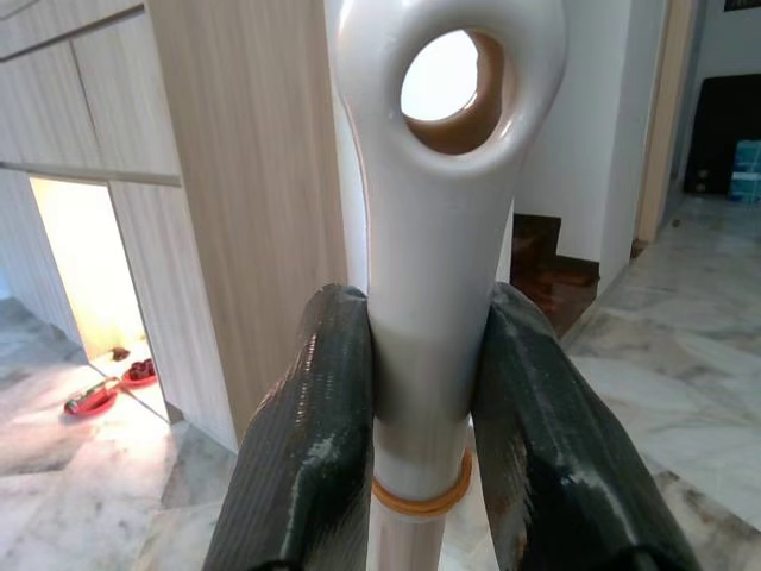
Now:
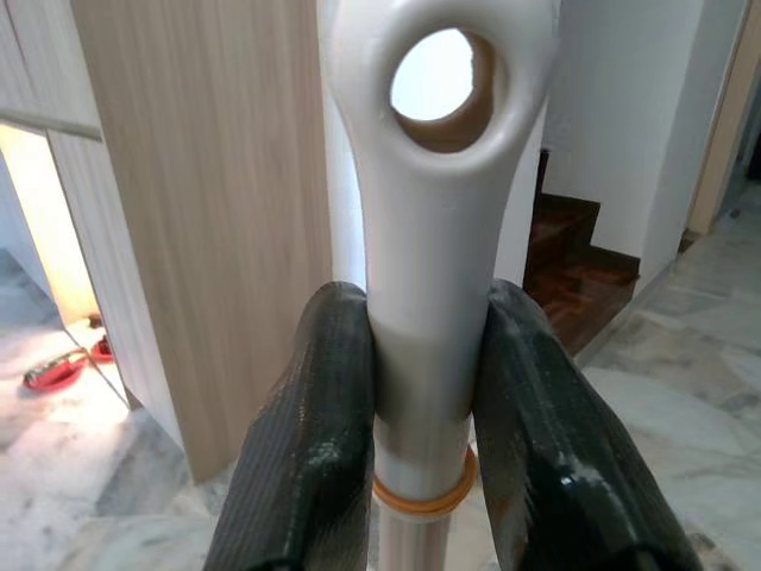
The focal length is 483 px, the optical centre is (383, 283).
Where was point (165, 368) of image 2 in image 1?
[223, 371]
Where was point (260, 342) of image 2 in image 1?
[294, 348]
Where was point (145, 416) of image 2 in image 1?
[186, 427]
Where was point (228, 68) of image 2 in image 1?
[268, 123]
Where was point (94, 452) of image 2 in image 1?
[146, 461]
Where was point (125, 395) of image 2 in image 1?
[165, 411]
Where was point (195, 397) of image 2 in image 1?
[245, 397]
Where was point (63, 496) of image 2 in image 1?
[129, 497]
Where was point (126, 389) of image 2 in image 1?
[168, 405]
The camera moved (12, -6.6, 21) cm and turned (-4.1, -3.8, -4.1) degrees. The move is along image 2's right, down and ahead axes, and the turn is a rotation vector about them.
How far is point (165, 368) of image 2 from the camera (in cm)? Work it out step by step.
In image 1: (223, 371)
Lens distortion: small
With the camera's turn undone = (223, 371) rotated by (4.1, 3.8, 4.1) degrees = (255, 324)
Shift in x = 255 - 165 = 90 px
Pixels from centre = 255 - 383 = -128 px
Depth = (focal length * move right - pixels from centre * move ahead) / shift = (483 * 12 - (-128) * 21) / 90 = (5796 - (-2688)) / 90 = 8484 / 90 = 94.3 cm
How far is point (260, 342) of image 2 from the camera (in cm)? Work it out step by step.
In image 1: (294, 348)
Lens distortion: small
With the camera's turn undone = (294, 348) rotated by (4.1, 3.8, 4.1) degrees = (324, 307)
Shift in x = 324 - 260 = 64 px
Pixels from centre = 324 - 383 = -59 px
Depth = (focal length * move right - pixels from centre * move ahead) / shift = (483 * 12 - (-59) * 21) / 64 = (5796 - (-1239)) / 64 = 7035 / 64 = 109.9 cm
